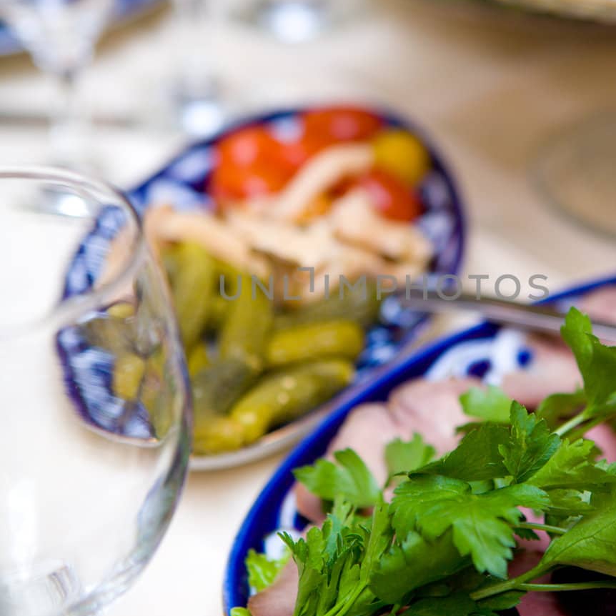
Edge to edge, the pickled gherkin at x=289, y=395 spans 19 mm.
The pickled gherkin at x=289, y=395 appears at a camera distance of 672 mm.
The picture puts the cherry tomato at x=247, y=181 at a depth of 817 mm.
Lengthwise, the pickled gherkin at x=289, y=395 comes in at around 48 mm.
